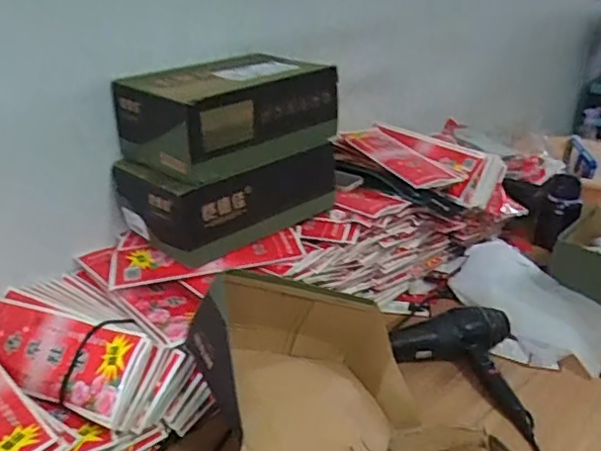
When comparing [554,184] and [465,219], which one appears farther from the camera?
[554,184]

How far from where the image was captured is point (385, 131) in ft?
4.387

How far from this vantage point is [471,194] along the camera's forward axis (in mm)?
1252

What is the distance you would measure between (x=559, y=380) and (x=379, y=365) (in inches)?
12.41

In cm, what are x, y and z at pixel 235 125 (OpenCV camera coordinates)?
(-9.6, -14.9, 84.4)

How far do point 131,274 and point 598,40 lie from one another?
238.9cm

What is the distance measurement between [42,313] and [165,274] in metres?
0.188

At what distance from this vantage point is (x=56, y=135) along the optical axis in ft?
3.245

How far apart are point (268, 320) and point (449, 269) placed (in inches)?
21.83

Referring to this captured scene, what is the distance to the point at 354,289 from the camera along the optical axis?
3.496 feet

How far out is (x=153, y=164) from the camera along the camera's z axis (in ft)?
2.852

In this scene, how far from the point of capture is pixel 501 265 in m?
1.211

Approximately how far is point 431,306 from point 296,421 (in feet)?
1.827

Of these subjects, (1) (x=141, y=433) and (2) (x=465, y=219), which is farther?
(2) (x=465, y=219)

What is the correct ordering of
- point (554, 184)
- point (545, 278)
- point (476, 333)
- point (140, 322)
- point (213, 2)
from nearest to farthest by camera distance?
point (140, 322)
point (476, 333)
point (213, 2)
point (545, 278)
point (554, 184)

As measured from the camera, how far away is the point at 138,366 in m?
0.757

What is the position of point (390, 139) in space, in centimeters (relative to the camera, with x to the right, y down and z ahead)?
(20.7, -19.5, 130.0)

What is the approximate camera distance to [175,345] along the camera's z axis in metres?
0.783

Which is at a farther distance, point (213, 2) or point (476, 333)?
point (213, 2)

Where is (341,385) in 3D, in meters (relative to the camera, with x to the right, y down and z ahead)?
(0.060, 0.233, 0.829)

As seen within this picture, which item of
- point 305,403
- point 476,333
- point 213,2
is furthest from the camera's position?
point 213,2

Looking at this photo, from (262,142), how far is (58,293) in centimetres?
40.4

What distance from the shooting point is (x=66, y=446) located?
0.713 metres
